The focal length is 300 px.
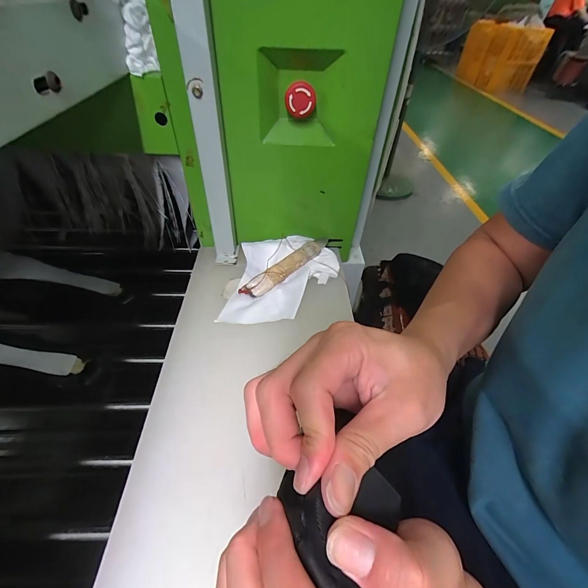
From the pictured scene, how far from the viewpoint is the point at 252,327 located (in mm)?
397

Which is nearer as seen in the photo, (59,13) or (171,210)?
(59,13)

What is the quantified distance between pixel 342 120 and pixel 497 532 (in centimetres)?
57.8

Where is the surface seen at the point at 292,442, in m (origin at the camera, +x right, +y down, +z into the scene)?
(-0.001, 0.083, 0.169)

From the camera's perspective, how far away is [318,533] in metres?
0.14

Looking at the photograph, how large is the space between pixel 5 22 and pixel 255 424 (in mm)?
302

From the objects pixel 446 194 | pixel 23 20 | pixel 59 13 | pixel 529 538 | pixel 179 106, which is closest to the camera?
pixel 23 20

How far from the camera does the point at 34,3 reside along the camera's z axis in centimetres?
21.2

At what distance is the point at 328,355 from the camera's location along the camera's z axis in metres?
0.17

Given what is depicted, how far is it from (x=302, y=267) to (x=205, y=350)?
18.8 cm

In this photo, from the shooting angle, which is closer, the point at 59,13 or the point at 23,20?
the point at 23,20

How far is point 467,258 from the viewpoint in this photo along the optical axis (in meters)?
0.34

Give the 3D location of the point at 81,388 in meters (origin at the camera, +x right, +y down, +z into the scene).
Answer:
(-0.256, 0.115, 0.364)

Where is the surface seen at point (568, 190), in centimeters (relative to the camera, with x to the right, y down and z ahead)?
(23.6, -8.9, 25.9)

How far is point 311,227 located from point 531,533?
1.493 ft

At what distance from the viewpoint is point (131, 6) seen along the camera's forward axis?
30.8cm

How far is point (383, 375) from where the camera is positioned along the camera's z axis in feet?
0.61

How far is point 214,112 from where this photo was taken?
1.174ft

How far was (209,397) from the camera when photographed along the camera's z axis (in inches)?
13.32

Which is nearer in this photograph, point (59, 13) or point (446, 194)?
point (59, 13)

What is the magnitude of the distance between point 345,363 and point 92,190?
47.3cm

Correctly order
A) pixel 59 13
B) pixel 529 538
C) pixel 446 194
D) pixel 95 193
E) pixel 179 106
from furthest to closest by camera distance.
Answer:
pixel 446 194
pixel 95 193
pixel 179 106
pixel 529 538
pixel 59 13

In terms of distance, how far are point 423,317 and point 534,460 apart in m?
0.15
